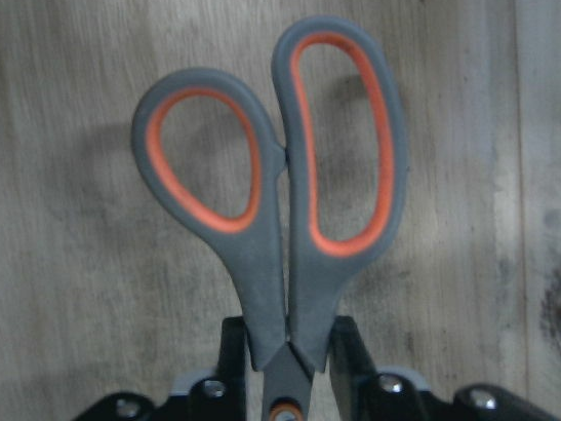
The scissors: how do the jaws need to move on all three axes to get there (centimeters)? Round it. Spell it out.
Zero centimetres left / one centimetre up / two centimetres back.

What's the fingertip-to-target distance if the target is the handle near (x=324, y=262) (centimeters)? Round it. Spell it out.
Four centimetres.

